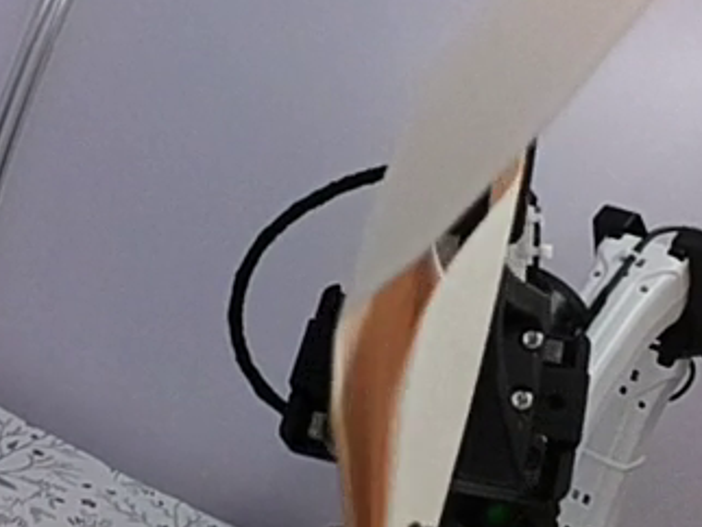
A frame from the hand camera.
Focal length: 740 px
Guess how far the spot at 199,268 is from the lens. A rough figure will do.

86cm, roughly.

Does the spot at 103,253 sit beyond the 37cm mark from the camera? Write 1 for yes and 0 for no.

1

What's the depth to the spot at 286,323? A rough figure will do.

Close to 84cm.

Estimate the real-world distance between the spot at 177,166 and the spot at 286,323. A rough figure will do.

The distance is about 23cm.

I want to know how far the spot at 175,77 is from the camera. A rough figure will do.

It's roughly 86cm from the lens.

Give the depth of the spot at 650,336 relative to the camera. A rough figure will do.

I'd say 45cm.

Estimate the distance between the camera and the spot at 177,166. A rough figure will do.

About 86cm from the camera.

